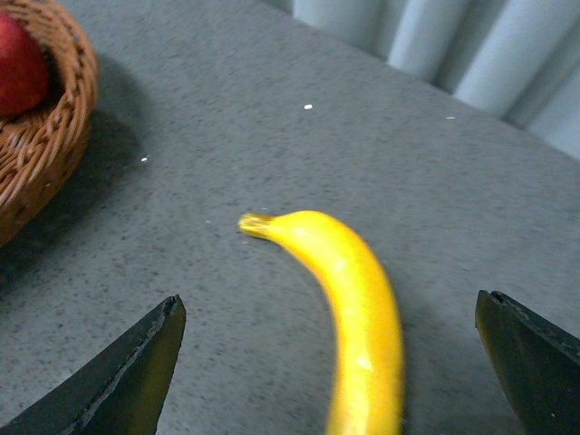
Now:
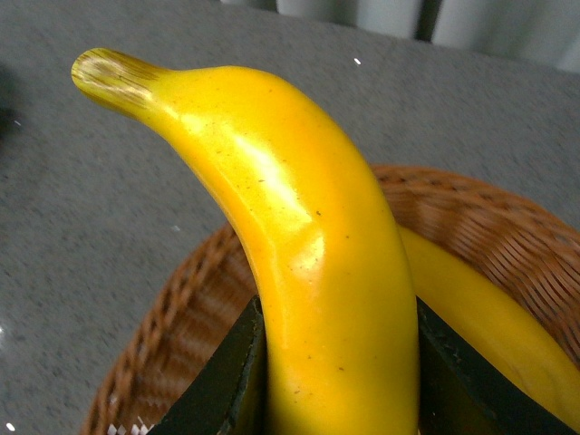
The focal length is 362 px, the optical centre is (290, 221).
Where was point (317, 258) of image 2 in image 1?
moved
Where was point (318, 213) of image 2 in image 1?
moved
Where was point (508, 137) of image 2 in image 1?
out of view
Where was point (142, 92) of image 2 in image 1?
moved
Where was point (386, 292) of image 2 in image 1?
moved
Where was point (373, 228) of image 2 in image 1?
moved
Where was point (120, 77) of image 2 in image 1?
moved
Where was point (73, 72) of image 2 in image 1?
moved
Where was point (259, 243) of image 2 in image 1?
moved
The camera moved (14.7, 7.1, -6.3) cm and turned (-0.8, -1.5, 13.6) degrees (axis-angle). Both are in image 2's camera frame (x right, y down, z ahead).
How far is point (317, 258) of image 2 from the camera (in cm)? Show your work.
Same point in image 1: it moved, so can't triangulate
Depth by eye ~ 7.3 cm
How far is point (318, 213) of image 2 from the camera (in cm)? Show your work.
Same point in image 1: it moved, so can't triangulate
Depth by eye ~ 7.4 cm
